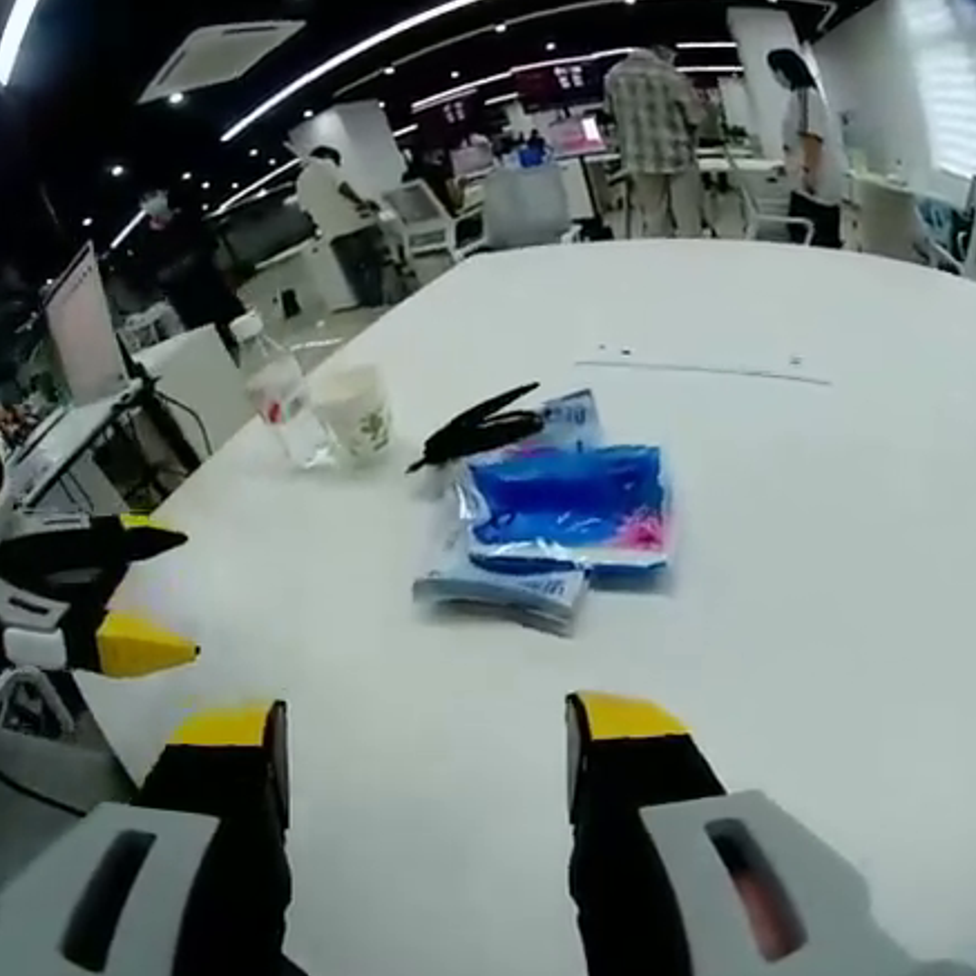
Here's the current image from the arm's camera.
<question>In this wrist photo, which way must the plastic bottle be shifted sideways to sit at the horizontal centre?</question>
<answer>Right.</answer>
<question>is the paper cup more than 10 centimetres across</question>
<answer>No.</answer>
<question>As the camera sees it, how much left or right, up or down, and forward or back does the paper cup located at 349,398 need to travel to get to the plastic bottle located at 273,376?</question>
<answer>Left by 8.2 centimetres, up by 3.1 centimetres and forward by 2.3 centimetres.</answer>
